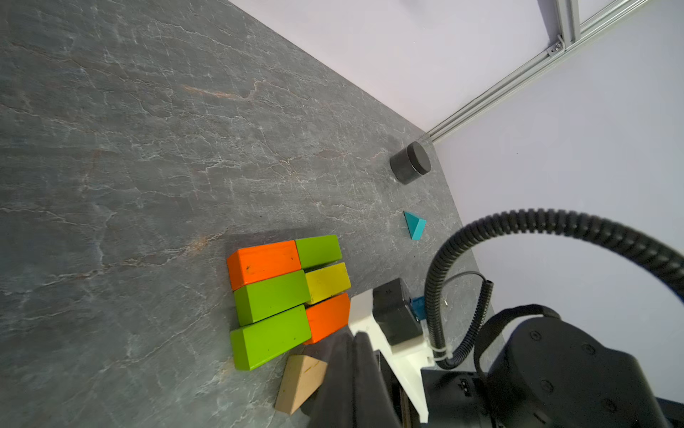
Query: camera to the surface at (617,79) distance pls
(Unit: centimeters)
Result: 55.6 centimeters
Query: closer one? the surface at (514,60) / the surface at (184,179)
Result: the surface at (184,179)
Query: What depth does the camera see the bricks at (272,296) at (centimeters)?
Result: 21.5 centimeters
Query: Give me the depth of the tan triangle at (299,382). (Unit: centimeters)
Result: 20.5 centimeters
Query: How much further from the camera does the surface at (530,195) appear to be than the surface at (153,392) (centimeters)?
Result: 47.0 centimeters
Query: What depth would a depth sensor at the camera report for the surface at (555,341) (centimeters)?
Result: 13.0 centimeters
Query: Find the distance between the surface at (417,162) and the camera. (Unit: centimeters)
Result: 48.9 centimeters
